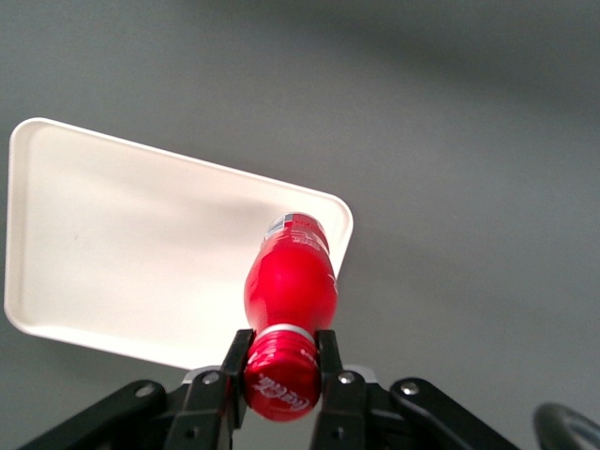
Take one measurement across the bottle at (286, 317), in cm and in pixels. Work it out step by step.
Physical span ≈ 4.2 cm
Edge pixels: (247, 317), (332, 317)
Apparent span = 332 - 247 = 85 px
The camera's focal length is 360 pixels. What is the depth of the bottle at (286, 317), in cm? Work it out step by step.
Depth = focal length × physical span / apparent span = 360 × 4.2 / 85 = 17.8 cm
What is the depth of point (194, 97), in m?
0.37
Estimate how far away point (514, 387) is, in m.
0.49
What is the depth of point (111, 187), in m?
0.39
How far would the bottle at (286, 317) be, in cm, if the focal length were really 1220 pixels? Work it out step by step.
Depth = focal length × physical span / apparent span = 1220 × 4.2 / 85 = 60.3 cm
